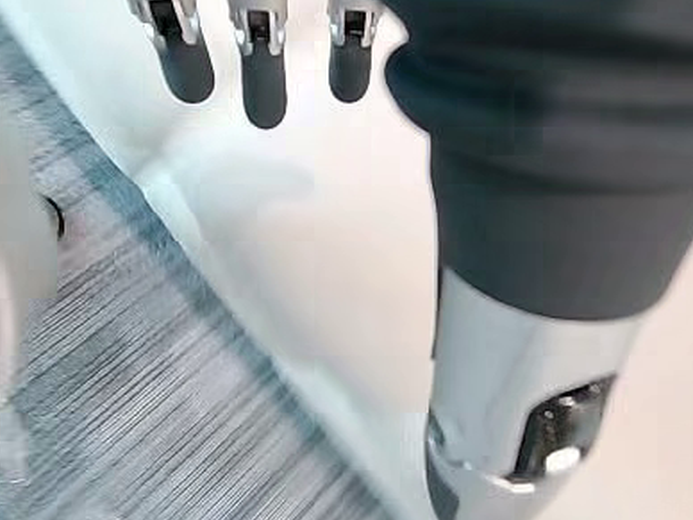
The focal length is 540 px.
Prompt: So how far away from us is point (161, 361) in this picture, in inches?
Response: Its depth is about 22.3 in.

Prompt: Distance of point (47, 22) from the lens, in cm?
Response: Roughly 29.3 cm from the viewpoint.

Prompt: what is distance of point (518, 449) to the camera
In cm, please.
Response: 8.1 cm from the camera.

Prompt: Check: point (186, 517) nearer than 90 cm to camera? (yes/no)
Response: yes

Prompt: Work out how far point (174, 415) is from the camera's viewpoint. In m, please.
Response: The camera is 0.572 m from point (174, 415).

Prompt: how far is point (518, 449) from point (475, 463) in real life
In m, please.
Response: Looks like 0.007 m.

